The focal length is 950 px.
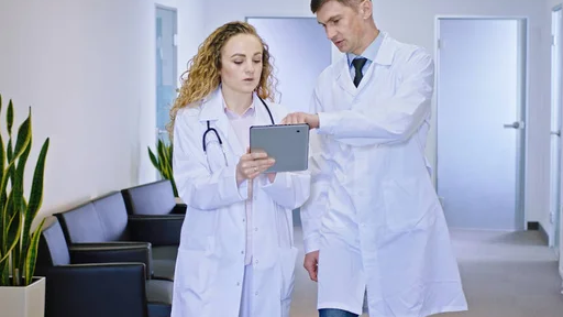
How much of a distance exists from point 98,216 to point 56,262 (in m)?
0.88

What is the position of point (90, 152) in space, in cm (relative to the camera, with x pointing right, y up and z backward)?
(-111, 4, -553)

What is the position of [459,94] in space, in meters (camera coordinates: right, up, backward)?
(1.71, 0.62, -9.17)

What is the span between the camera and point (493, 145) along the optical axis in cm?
917

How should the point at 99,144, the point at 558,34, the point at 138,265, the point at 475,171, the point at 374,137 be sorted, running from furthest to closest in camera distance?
the point at 475,171 → the point at 558,34 → the point at 99,144 → the point at 138,265 → the point at 374,137

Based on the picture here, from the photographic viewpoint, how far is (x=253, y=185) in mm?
2689

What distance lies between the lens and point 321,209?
2750 mm

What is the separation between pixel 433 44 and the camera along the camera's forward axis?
9.10 m

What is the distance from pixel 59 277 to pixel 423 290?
6.47 feet

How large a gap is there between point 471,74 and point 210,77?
6.75 metres

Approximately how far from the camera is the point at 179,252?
8.91 feet

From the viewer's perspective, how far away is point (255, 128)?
96.0 inches

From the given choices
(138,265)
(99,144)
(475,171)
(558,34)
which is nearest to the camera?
(138,265)

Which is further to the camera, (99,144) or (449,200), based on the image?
(449,200)

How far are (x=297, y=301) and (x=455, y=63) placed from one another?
3.97 m

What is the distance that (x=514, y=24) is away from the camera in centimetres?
904

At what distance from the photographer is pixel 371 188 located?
8.70 ft

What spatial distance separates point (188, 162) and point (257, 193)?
0.70ft

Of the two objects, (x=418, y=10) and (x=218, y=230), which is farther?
(x=418, y=10)

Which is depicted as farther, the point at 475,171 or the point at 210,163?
the point at 475,171

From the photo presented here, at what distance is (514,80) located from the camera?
29.7ft

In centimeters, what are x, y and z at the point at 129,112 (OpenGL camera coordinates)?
(-103, 31, -645)

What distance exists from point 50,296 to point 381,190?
2015mm
